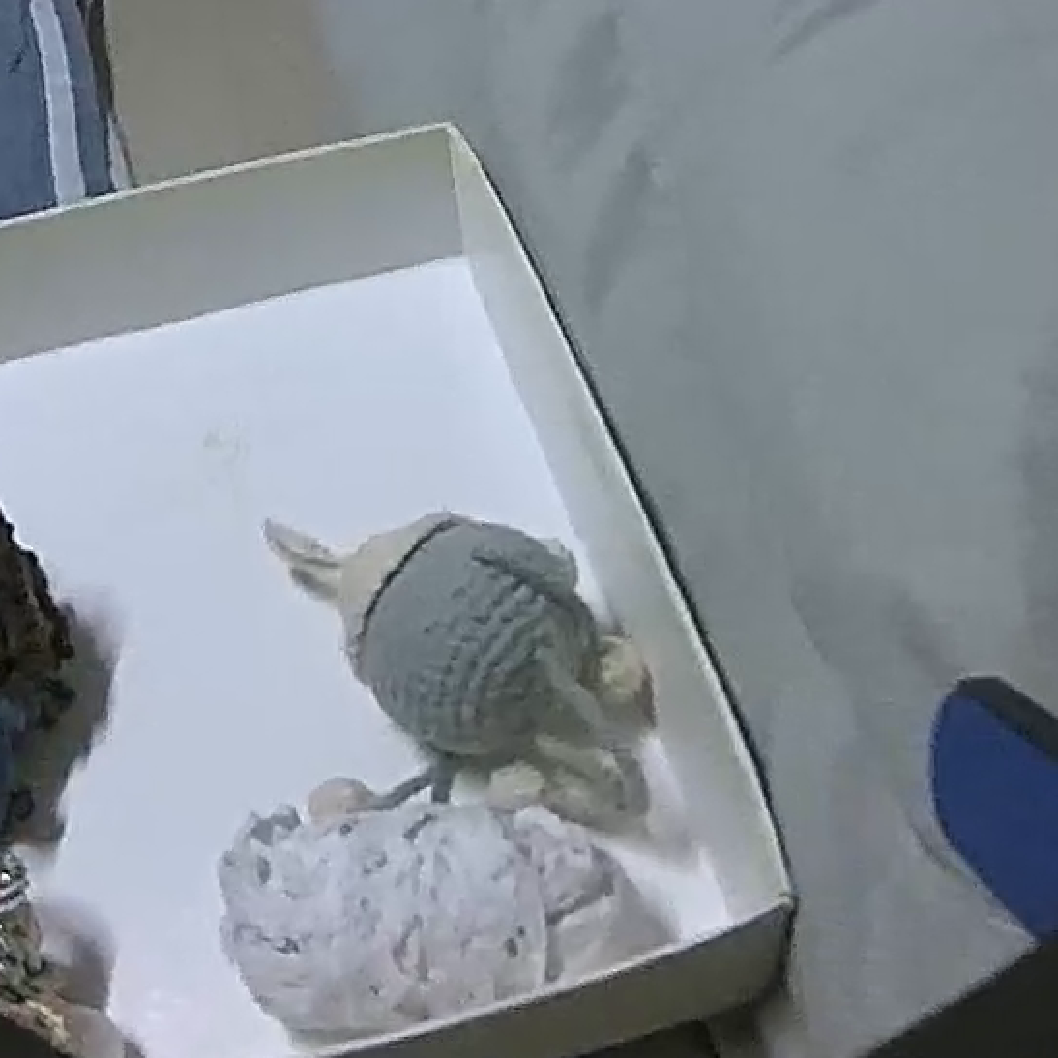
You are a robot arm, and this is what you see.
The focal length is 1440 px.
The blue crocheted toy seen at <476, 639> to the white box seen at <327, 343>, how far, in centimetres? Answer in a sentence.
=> The straight-line distance between the blue crocheted toy seen at <476, 639> and the white box seen at <327, 343> is 15.6 cm.
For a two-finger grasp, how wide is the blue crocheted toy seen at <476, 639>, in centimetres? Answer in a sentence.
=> Measured across, the blue crocheted toy seen at <476, 639> comes to 5.0 cm.
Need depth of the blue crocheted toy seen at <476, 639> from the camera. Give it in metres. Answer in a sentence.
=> The distance between the lens and the blue crocheted toy seen at <476, 639> is 0.299 m.
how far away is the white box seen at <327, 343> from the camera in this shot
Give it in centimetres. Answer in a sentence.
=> The camera sees the white box seen at <327, 343> at a depth of 43.5 cm.
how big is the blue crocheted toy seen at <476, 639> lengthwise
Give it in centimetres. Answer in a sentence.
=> The longest visible dimension of the blue crocheted toy seen at <476, 639> is 7.8 cm.
